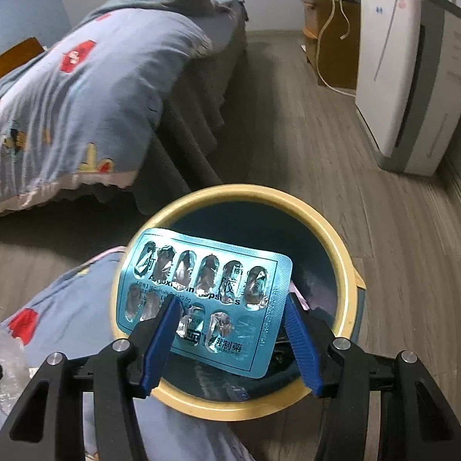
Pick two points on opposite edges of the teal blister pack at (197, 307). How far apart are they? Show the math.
Real span ≈ 6.6 cm
Opposite edges: (186, 356), (214, 240)
Span in pixels = √((214 − 186)² + (356 − 240)²) = 119 px
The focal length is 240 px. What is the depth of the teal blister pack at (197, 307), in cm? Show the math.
Depth = focal length × real span / span in pixels = 240 × 6.6 / 119 = 13.3 cm
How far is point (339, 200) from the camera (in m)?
0.581
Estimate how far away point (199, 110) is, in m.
0.468
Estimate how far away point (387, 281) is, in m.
0.450
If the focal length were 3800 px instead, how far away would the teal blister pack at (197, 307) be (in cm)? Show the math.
Depth = focal length × real span / span in pixels = 3800 × 6.6 / 119 = 210.8 cm
